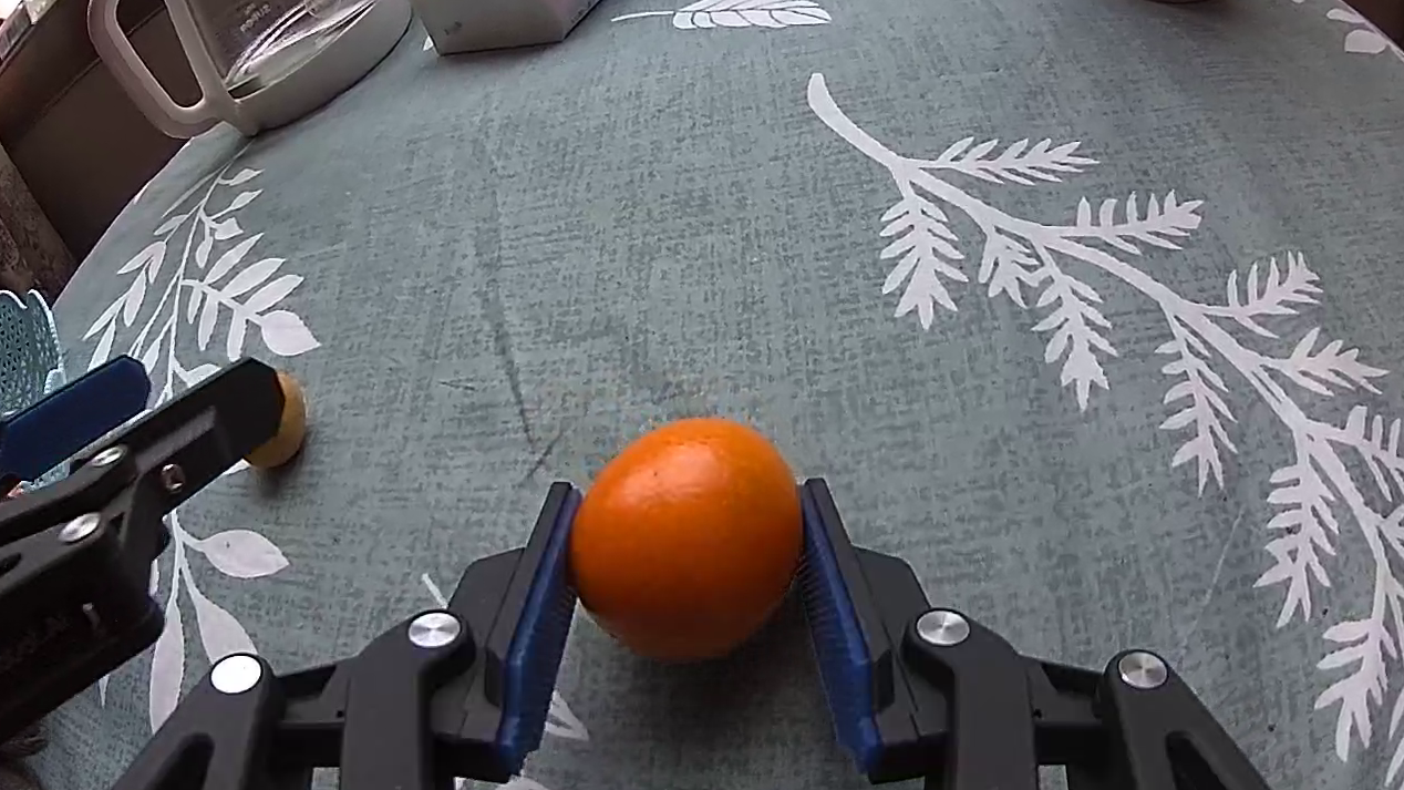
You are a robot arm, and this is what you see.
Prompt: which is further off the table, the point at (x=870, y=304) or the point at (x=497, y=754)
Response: point at (x=497, y=754)

